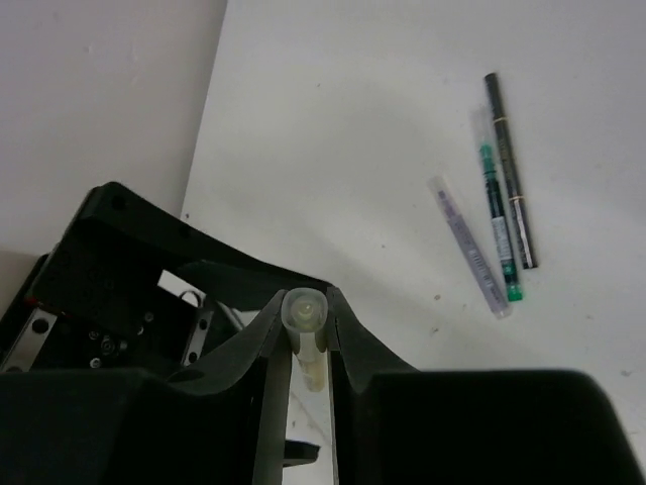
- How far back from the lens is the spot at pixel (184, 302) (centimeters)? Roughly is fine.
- 22 centimeters
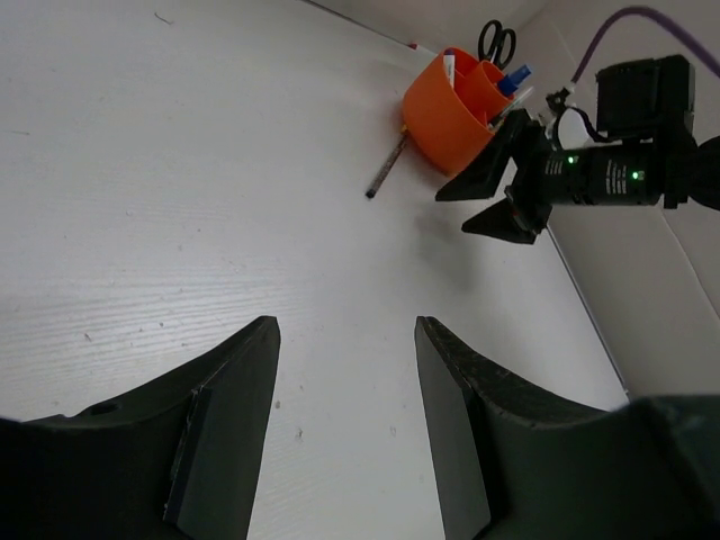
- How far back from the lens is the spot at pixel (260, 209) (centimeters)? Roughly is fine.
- 38 centimeters
